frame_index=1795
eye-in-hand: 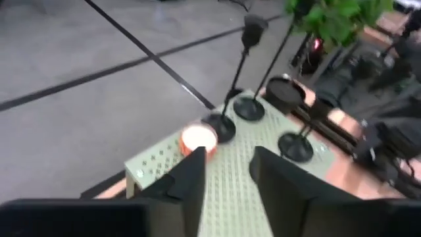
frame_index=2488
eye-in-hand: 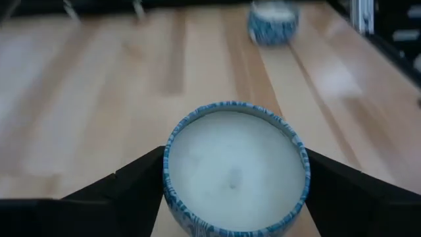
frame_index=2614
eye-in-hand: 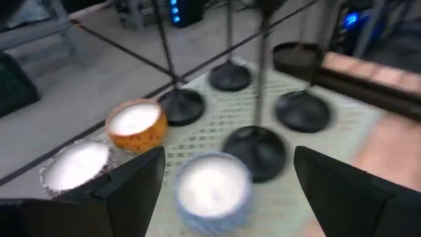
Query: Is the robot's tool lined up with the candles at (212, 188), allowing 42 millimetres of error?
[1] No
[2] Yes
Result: 1
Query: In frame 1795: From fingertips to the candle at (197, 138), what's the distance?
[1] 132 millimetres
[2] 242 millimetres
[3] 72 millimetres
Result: 2
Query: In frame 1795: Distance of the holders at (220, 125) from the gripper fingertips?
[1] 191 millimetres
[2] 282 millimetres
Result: 2
